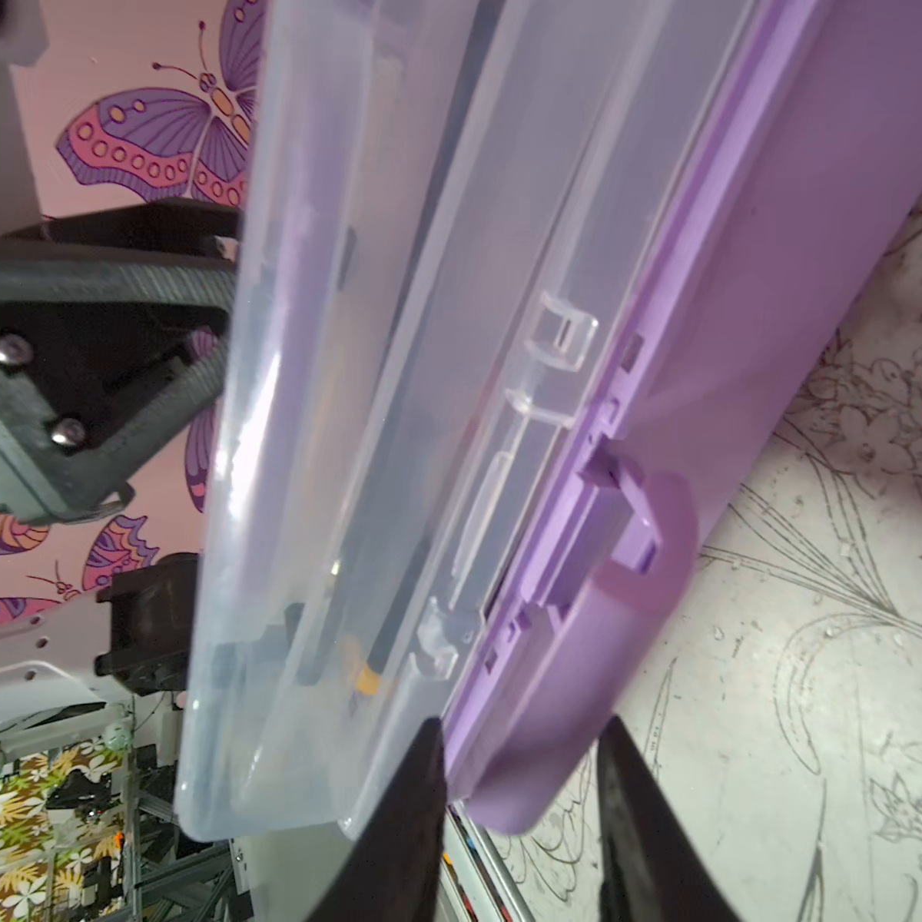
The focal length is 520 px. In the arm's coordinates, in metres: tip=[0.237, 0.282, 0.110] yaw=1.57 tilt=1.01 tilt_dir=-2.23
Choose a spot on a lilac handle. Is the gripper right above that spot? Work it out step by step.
Lilac handle: at (563, 737)
Spot straight below the gripper: (783, 648)
Error right in the picture: about 0.011 m (as if seen from straight overhead; perspective puts the point's pixel left of the landing spot)
Error up in the picture: about 0.006 m (as if seen from straight overhead; perspective puts the point's pixel below the landing spot)
Picture right, in the arm's axes = (cos(yaw), sin(yaw)) = (cos(1.57), sin(1.57)) = (0.001, 1.000)
Picture up, in the arm's axes = (-sin(yaw), cos(yaw)) = (-1.000, 0.001)
Move = error right * picture right + error up * picture up = 0.011 * (0.001, 1.000) + 0.006 * (-1.000, 0.001) = (-0.006, 0.011) m
New position = tip + move = (0.237, 0.282) + (-0.006, 0.011) = (0.231, 0.293) m
Distance to move = sqrt((-0.006)^2 + 0.011^2) = 0.013 m
Lined up (within 0.02 m)? 0.013 < 0.02, so yes
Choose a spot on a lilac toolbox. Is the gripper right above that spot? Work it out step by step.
Lilac toolbox: at (578, 206)
Spot straight below the gripper: (783, 648)
Error right in the picture: about 0.024 m (as if seen from straight overhead; perspective puts the point's pixel left of the landing spot)
Error up in the picture: about 0.084 m
Picture right, in the arm's axes = (cos(yaw), sin(yaw)) = (cos(1.57), sin(1.57)) = (0.001, 1.000)
Picture up, in the arm's axes = (-sin(yaw), cos(yaw)) = (-1.000, 0.001)
Move = error right * picture right + error up * picture up = 0.024 * (0.001, 1.000) + 0.084 * (-1.000, 0.001) = (-0.084, 0.024) m
New position = tip + move = (0.237, 0.282) + (-0.084, 0.024) = (0.153, 0.306) m
Distance to move = sqrt((-0.084)^2 + 0.024^2) = 0.087 m
Lined up (within 0.02 m)? 0.087 >= 0.02, so no
